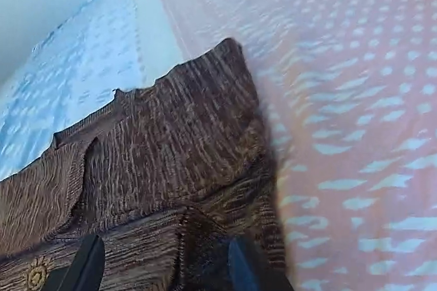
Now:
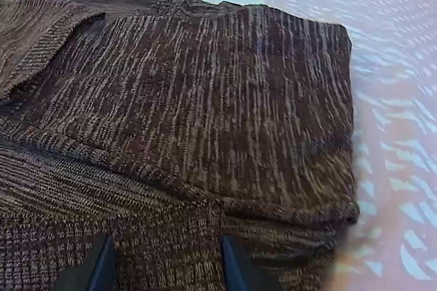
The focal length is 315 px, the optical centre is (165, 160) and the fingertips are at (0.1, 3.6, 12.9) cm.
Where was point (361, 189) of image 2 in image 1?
[275, 132]
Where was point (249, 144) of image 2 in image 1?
[201, 156]
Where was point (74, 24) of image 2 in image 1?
[83, 155]
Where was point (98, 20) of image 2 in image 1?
[95, 144]
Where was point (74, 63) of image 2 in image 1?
[96, 177]
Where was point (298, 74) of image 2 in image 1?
[213, 95]
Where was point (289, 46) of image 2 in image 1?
[201, 82]
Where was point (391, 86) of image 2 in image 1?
[279, 47]
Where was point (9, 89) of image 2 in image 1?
[70, 212]
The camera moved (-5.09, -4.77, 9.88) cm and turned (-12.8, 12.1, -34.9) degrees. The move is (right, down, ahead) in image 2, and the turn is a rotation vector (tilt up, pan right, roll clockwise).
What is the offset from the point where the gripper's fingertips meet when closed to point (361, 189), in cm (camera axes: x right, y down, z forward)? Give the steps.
Match in image 1: (275, 132)
Lens distortion: too large to triangulate
Depth: about 13.8 cm
Right of the camera: about 10.1 cm
Down from the camera: about 1.5 cm
Offset = (right, down, depth) - fingertips = (10.1, 1.5, 13.8) - (0.1, 3.6, 12.9) = (10.0, -2.1, 0.9) cm
Would closing now pinch that exact spot? no
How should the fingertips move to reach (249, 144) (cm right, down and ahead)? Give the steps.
Match in image 1: (201, 156)
Lens distortion: small
With the camera's turn undone = (201, 156) rotated by (12.8, -12.1, 34.9) degrees = (155, 91)
Parallax in x = 155 - 249 = -94 px
Pixels from centre = 155 - 165 = -10 px
Depth = (focal length * move right - pixels from centre * move ahead) / parallax = (315 * (-5.09) - (-10) * 9.88) / (-94) = (-1603.35 - (-98.8)) / (-94) = -1504.55 / (-94) = 16.0 cm
Right of the camera = (x - centre x) * depth / focal length = (249 - 165) * 16.0 / 315 = 4.3 cm
Down from the camera = (y - centre y) * depth / focal length = (144 - 160) * 16.0 / 315 = -0.8 cm
Offset = (right, down, depth) - fingertips = (4.3, -0.8, 16.0) - (0.1, 3.6, 12.9) = (4.2, -4.4, 3.1) cm
Would closing now pinch that exact spot? no
